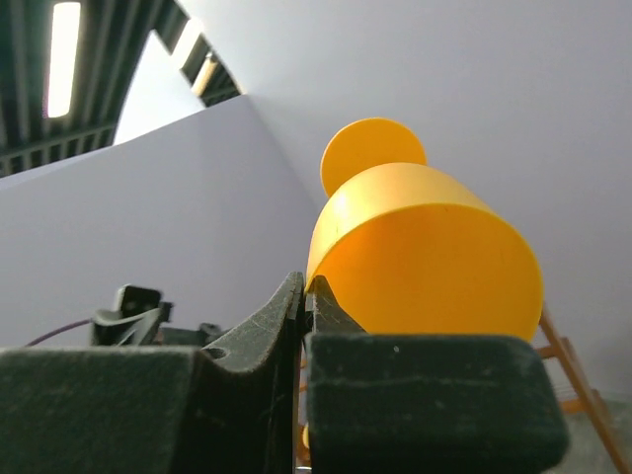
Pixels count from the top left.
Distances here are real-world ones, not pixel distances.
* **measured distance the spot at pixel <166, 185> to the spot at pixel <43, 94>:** 242.7 cm
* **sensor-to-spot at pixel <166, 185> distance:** 86.3 cm
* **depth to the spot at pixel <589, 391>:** 50.7 cm
